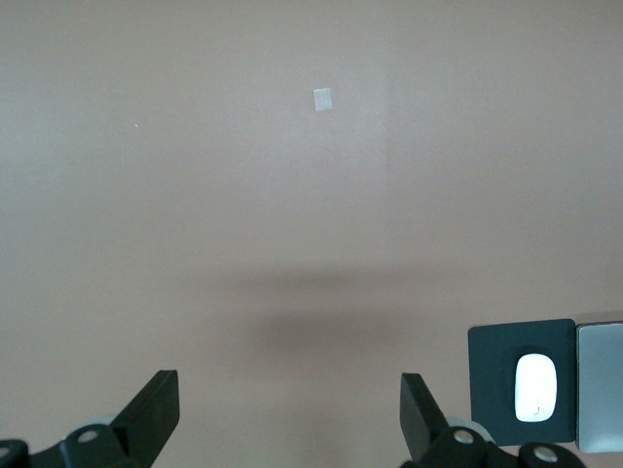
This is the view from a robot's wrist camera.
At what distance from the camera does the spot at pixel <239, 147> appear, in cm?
Close to 55 centimetres.
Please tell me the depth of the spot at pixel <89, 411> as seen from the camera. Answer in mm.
Depth: 628 millimetres.
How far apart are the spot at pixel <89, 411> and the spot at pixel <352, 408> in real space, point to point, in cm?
About 44 centimetres, straight-line.
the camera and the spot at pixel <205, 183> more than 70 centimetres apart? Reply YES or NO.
NO
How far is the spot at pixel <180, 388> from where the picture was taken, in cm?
I'd say 61 centimetres.
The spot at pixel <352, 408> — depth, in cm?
The depth is 61 centimetres.
